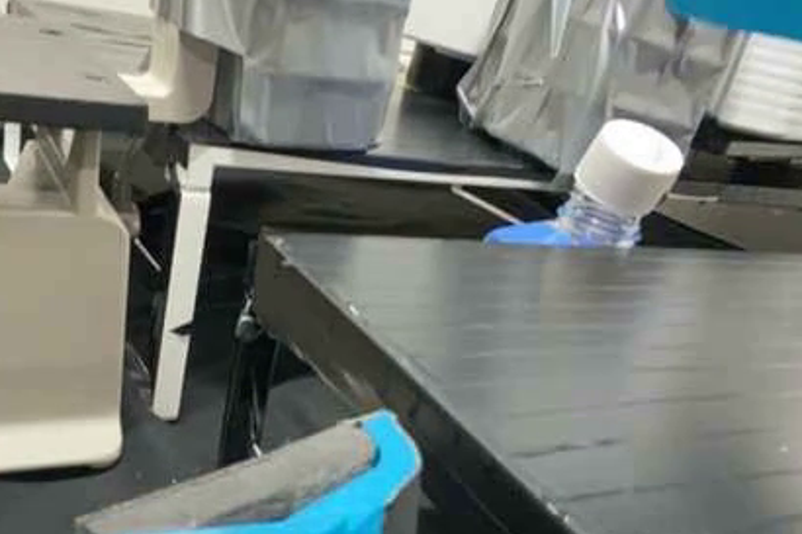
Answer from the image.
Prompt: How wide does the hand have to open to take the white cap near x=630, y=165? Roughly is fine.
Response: 37 mm

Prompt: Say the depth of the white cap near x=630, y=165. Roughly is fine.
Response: 365 mm from the camera.

